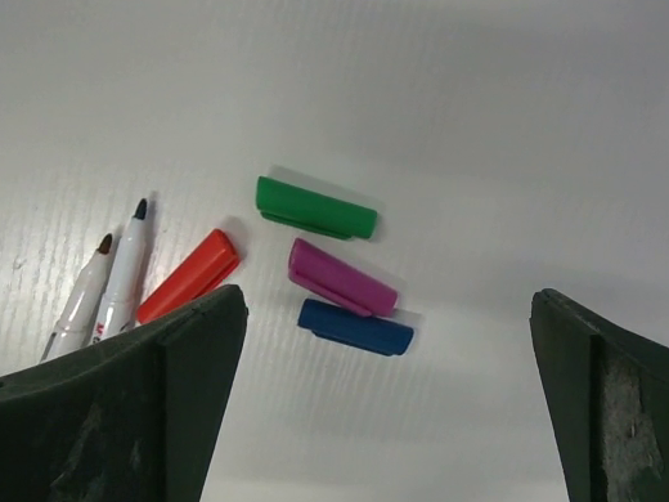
Looking at this frame, how far are the fingertips from the green cap at pixel [287, 205]?
Answer: Distance is 0.049 m.
How far in front of the end effector tip, along its axis, is the red cap at pixel [215, 258]?
Answer: Around 0.020 m to go.
Align with the pen at pixel [72, 327]: left or right?
Answer: I'm going with left.
Hey, is the purple cap at pixel [315, 270] within 0.06 m of your fingertips right now?
Answer: Yes
For this frame, decide whether the end effector is aligned with the red cap at pixel [215, 258] to within 0.03 m.
Answer: No
